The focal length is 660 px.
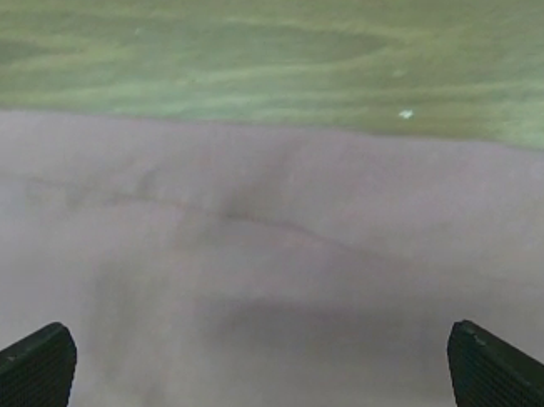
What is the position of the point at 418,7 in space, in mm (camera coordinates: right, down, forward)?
(40, -53, 180)

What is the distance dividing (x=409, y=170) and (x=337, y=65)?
36mm

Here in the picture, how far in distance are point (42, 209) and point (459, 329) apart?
0.136 meters

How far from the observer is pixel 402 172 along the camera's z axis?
0.601 ft

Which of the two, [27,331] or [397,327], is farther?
[27,331]

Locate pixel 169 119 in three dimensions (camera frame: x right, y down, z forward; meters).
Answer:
(-0.031, -0.025, 0.199)

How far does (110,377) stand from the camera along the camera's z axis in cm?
20.8

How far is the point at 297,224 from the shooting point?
191mm

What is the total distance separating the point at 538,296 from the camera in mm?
176

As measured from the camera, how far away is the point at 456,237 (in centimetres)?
18.0

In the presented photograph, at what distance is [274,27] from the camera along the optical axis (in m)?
0.190

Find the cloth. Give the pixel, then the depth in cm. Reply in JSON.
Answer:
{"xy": [279, 401], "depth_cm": 19.5}

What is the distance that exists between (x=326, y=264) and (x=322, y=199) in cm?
1.9

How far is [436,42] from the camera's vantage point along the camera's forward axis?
0.589ft

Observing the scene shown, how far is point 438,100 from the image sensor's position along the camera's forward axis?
0.180 m

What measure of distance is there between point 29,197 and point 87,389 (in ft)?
0.213
